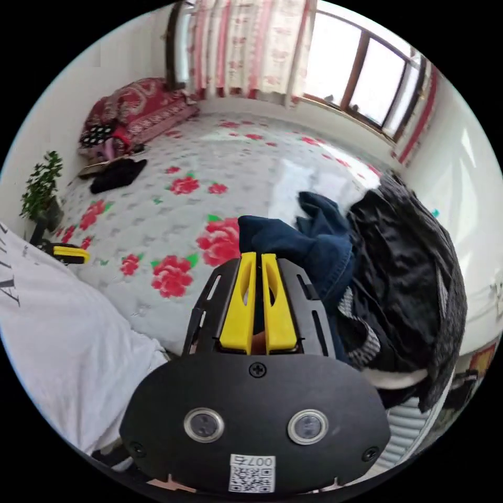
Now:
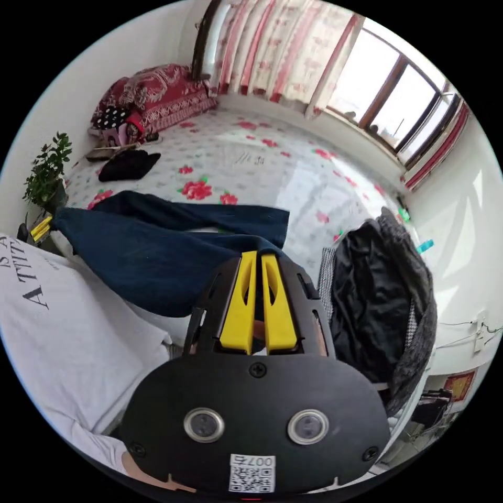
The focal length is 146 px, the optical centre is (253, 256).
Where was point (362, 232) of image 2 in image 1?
[365, 202]
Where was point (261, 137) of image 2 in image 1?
[245, 133]
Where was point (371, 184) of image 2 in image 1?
[364, 165]
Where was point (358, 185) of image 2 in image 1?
[351, 165]
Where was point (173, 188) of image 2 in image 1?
[161, 187]
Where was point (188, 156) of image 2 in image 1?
[174, 158]
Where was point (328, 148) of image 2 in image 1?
[313, 135]
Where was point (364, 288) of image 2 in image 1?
[382, 261]
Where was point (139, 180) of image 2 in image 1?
[128, 186]
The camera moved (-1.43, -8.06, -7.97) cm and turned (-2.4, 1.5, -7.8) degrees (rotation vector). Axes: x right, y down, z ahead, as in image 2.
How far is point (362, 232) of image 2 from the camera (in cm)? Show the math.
Same point in image 1: (365, 202)
Lens distortion: too large to triangulate
Estimated depth ≈ 66.6 cm
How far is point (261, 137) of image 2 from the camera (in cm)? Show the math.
Same point in image 1: (245, 133)
Lens distortion: too large to triangulate
Estimated depth ≈ 119.2 cm
